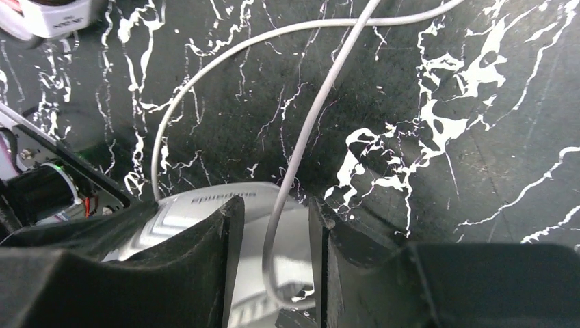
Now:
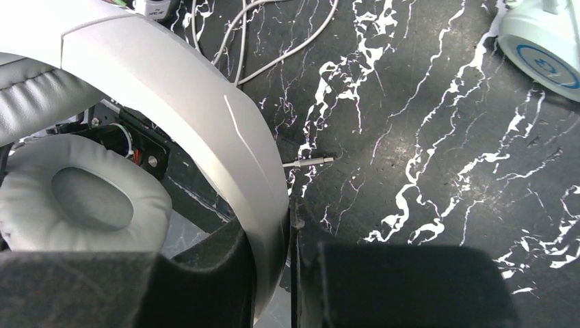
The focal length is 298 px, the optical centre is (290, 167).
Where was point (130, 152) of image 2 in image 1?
[77, 201]
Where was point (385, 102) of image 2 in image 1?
[457, 203]
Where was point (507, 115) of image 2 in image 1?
out of view
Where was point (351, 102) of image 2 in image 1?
[398, 193]
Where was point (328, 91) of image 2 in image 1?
[359, 171]
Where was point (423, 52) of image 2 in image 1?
[549, 138]
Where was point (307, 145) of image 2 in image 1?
hidden
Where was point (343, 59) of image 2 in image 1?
[390, 128]
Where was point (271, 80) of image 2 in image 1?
[266, 140]
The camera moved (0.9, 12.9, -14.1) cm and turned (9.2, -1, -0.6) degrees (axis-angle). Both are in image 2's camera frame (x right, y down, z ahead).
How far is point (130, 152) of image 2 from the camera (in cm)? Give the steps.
Same point in image 1: (77, 201)
Lens distortion: small
With the camera's turn undone = (77, 201) rotated by (-9.2, 1, 0.6) degrees = (78, 248)
Shift in y = 248 - 152 = 96 px
Pixels from centre = 248 - 167 = 81 px
Depth = (focal length * move down - pixels from centre * move ahead) / shift = (298 * 12.9 - 81 * (-14.1)) / 96 = (3844.2 - (-1142.1)) / 96 = 4986.3 / 96 = 51.9 cm
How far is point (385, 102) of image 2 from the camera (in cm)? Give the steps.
Same point in image 1: (457, 203)
Lens distortion: small
With the camera's turn undone = (457, 203) rotated by (-9.2, 1, 0.6) degrees = (469, 255)
Shift in y = 255 - 102 = 153 px
Pixels from centre = 255 - 167 = 88 px
Depth = (focal length * move down - pixels from centre * move ahead) / shift = (298 * 12.9 - 88 * (-14.1)) / 153 = (3844.2 - (-1240.8)) / 153 = 5085 / 153 = 33.2 cm
